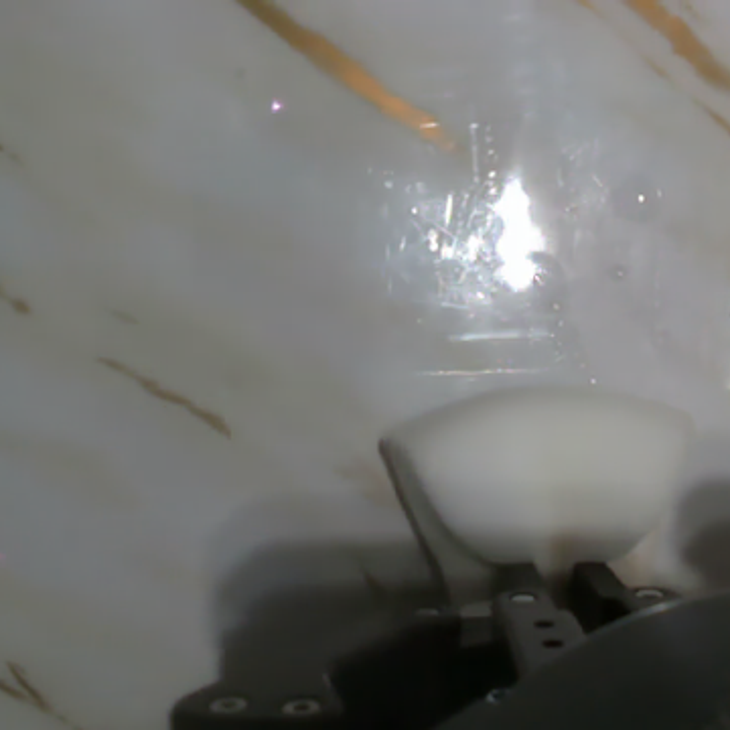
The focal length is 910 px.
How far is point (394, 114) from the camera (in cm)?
23.5
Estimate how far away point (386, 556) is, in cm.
23.1
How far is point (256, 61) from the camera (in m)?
0.23
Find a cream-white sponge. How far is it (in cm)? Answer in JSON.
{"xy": [542, 463], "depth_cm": 19.7}
